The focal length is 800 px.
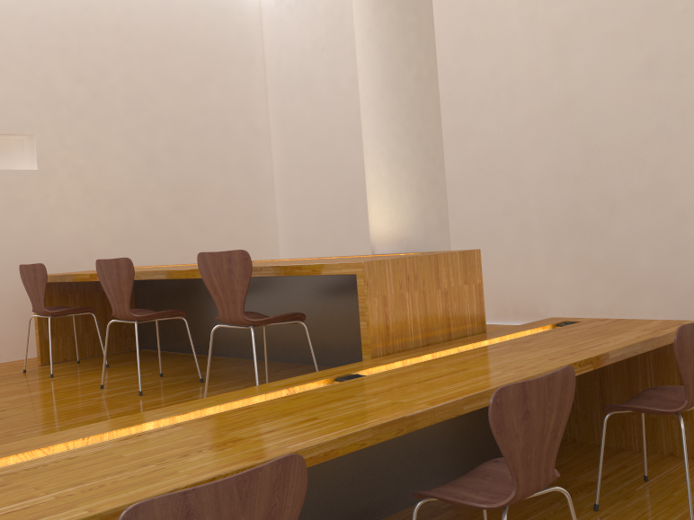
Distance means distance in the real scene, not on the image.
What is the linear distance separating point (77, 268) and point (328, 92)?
2533 mm

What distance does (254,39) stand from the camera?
7381mm

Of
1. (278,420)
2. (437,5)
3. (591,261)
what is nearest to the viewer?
(278,420)

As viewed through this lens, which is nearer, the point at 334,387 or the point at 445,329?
the point at 334,387

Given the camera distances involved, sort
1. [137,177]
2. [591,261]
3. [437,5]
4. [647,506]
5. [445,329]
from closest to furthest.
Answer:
1. [647,506]
2. [445,329]
3. [591,261]
4. [437,5]
5. [137,177]

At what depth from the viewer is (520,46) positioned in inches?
214

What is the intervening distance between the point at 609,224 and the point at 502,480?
3.21 meters

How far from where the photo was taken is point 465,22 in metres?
5.77

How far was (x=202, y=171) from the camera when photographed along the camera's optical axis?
6.94m

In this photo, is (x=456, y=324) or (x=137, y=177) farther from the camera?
(x=137, y=177)

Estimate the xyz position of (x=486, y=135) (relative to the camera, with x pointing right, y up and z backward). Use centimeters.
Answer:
(101, 90, -571)

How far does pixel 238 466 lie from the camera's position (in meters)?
1.75

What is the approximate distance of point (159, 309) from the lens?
5.65 meters

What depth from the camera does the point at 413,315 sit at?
3.31 meters

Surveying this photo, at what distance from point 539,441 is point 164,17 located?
5.69 metres

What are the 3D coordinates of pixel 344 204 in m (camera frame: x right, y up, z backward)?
(-0.02, 0.48, -6.82)

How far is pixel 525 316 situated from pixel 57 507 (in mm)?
4419

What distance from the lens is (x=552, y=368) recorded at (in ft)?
8.55

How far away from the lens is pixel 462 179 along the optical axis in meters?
5.89

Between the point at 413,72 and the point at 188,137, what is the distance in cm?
329

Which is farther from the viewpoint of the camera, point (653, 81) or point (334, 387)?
point (653, 81)

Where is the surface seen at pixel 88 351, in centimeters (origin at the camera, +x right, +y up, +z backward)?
(-181, -64, -564)

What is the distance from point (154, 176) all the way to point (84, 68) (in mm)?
1002
